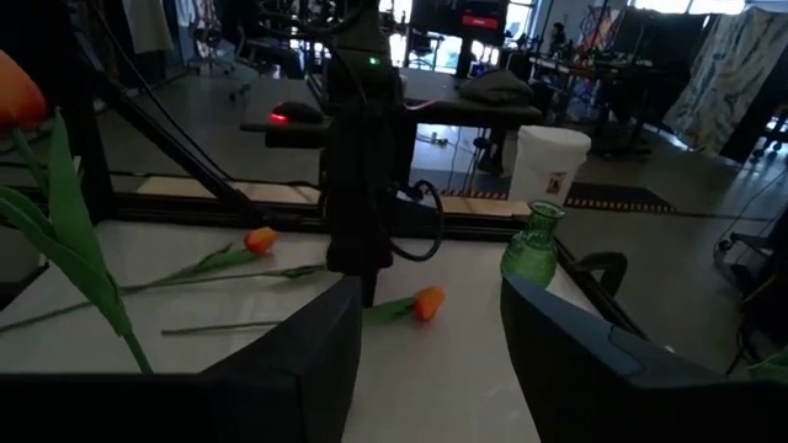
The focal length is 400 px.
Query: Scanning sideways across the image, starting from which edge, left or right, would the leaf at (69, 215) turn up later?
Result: right
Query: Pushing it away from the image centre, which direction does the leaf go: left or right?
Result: left
